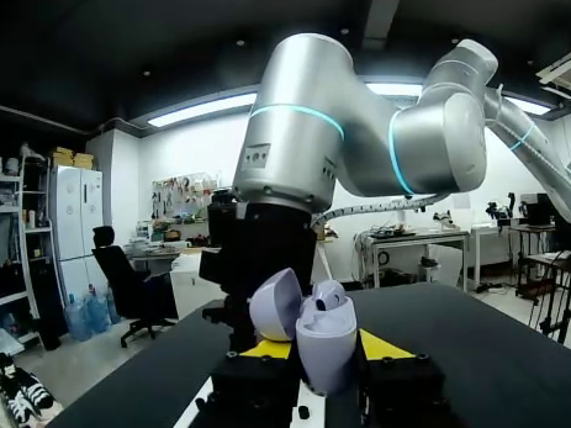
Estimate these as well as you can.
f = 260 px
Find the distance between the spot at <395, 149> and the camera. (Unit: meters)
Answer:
Approx. 0.220m
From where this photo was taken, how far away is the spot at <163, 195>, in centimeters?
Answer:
Approx. 352.5cm
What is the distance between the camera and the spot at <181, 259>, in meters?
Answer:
Approx. 2.197m
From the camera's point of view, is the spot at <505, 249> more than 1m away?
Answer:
Yes
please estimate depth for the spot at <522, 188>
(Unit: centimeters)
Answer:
Approx. 260.1cm
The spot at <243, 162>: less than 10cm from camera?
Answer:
No
